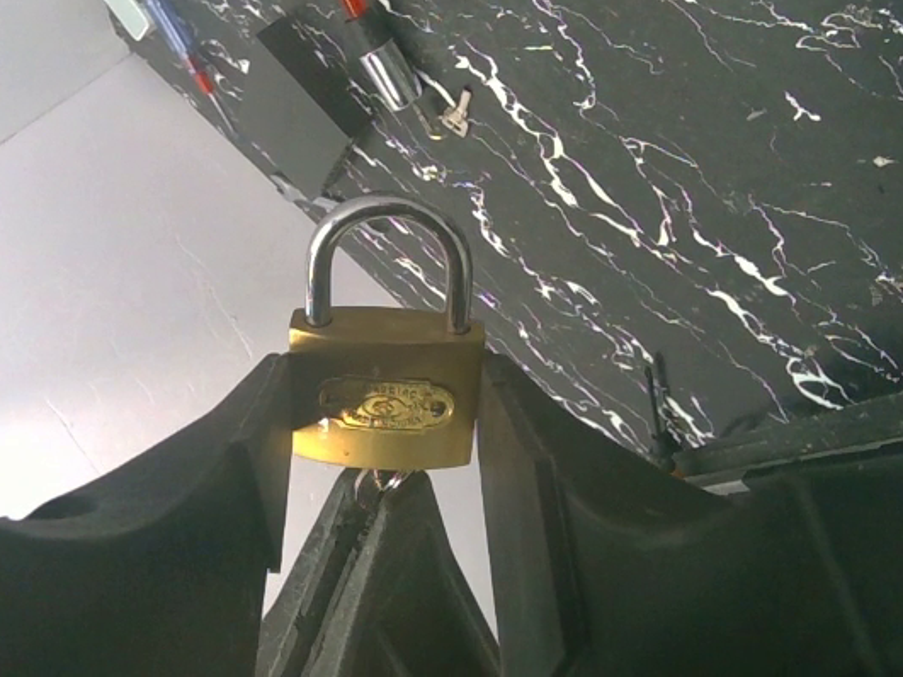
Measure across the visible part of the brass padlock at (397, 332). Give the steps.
Actual size ≈ 3.7 cm
Opposite edges: (289, 332), (483, 332)
Apparent size = 483 − 289 = 194 px
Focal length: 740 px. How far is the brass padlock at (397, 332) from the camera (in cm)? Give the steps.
Depth = focal length × actual size ÷ apparent size = 740 × 3.7 ÷ 194 = 14.1 cm
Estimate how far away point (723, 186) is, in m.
0.338
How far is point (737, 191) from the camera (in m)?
0.335
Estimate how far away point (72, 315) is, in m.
0.775
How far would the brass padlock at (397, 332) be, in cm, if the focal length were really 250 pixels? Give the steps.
Depth = focal length × actual size ÷ apparent size = 250 × 3.7 ÷ 194 = 4.8 cm
